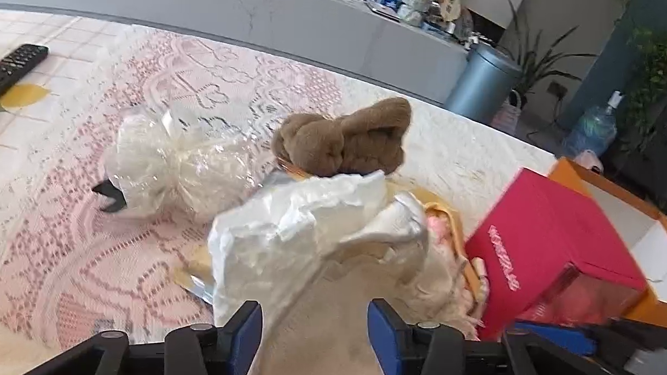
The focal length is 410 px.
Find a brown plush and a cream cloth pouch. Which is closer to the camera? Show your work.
Brown plush: at (347, 140), depth: about 35.0 cm
Cream cloth pouch: at (314, 241), depth: about 18.8 cm
Comparison: 18.8 < 35.0
Closer: cream cloth pouch
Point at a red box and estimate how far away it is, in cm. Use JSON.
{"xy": [549, 252], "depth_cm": 25.7}
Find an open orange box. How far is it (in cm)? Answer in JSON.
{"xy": [642, 230], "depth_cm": 48.7}
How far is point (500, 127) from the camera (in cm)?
186.0
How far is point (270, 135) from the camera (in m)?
0.42
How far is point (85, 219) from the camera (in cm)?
26.4
